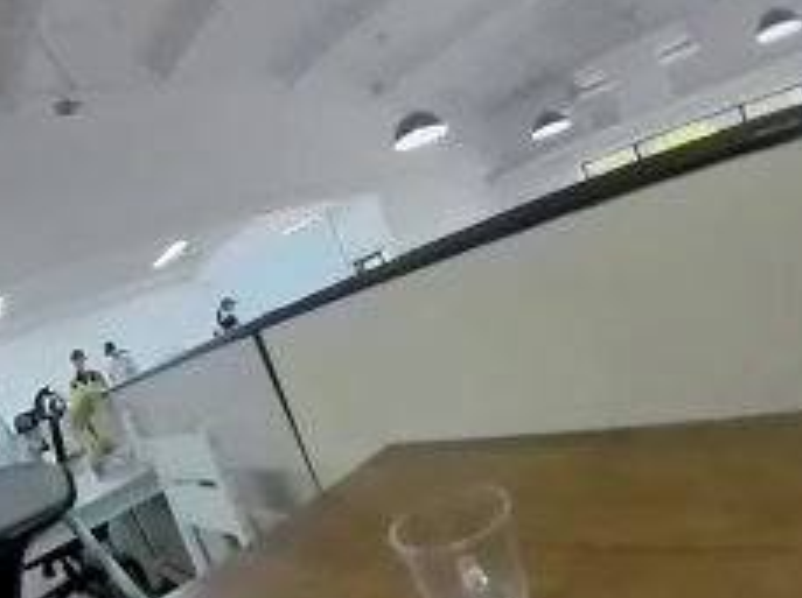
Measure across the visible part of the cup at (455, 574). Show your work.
Real span ≈ 7.0 cm
Opposite edges: (412, 583), (522, 562)
Span in the image = √((522 − 412)² + (583 − 562)²) = 112 px
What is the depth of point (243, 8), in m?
3.839
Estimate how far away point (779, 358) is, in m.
0.439
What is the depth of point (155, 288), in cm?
542.0
